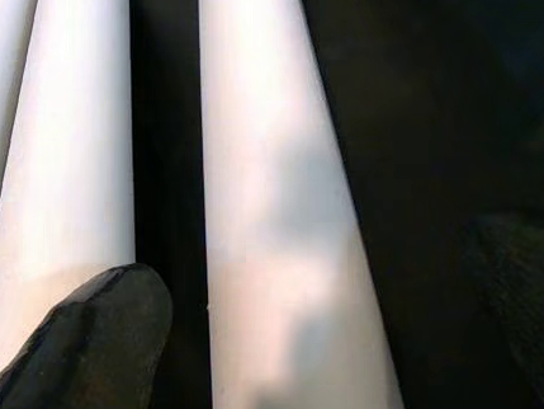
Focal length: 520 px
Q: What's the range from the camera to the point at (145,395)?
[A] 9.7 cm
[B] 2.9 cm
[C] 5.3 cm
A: A
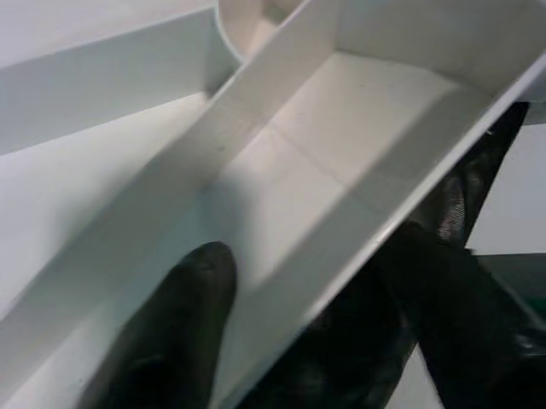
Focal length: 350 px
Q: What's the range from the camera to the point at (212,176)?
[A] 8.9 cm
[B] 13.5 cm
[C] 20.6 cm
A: B
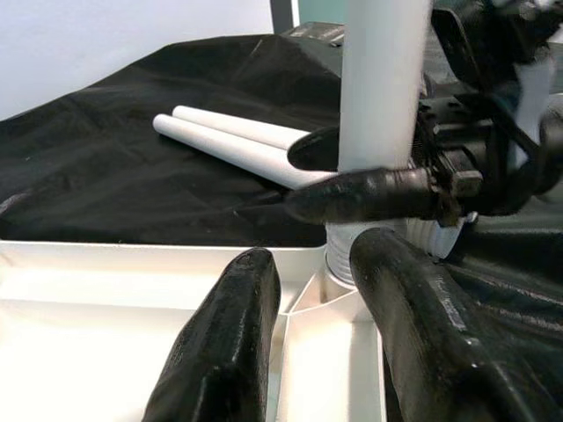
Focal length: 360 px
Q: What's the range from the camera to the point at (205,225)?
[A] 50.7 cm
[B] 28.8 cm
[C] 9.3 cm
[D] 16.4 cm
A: B
